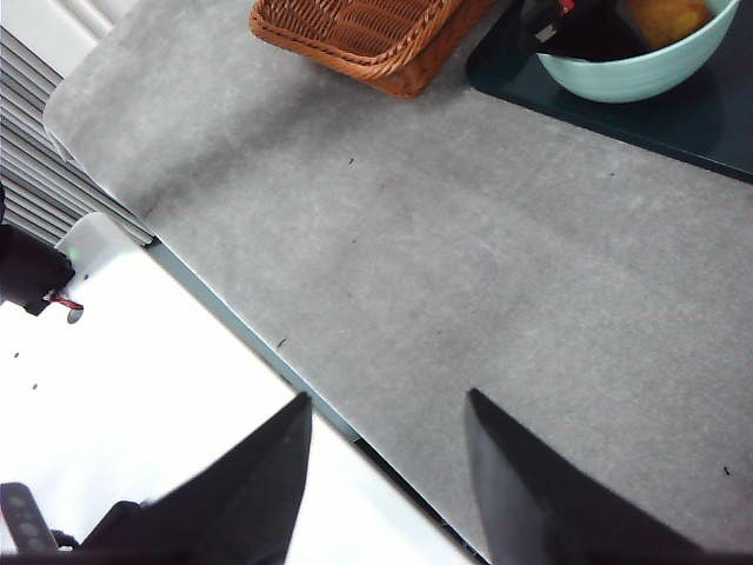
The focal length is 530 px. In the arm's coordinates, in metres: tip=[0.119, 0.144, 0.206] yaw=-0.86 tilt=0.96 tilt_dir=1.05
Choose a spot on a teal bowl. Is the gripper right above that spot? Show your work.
Teal bowl: at (641, 77)
Going straight down, the gripper lands at: (541, 507)
Gap right in the image ≈ 0.093 m
Gap up in the image ≈ 0.208 m
Image right, in the arm's axes = (cos(yaw), sin(yaw)) = (cos(-0.86), sin(-0.86)) = (0.652, -0.758)
Image up, in the arm's axes = (-sin(yaw), cos(yaw)) = (0.758, 0.652)
Move = gap right × image right + gap up × image up = 0.093 × (0.652, -0.758) + 0.208 × (0.758, 0.652) = (0.218, 0.065) m
Target = tip + move = (0.119, 0.144) + (0.218, 0.065) = (0.337, 0.209) m
Length of the move = √(0.218² + 0.065²) = 0.227 m
Lined up (within 0.02 m)? 0.227 ≥ 0.02, so no
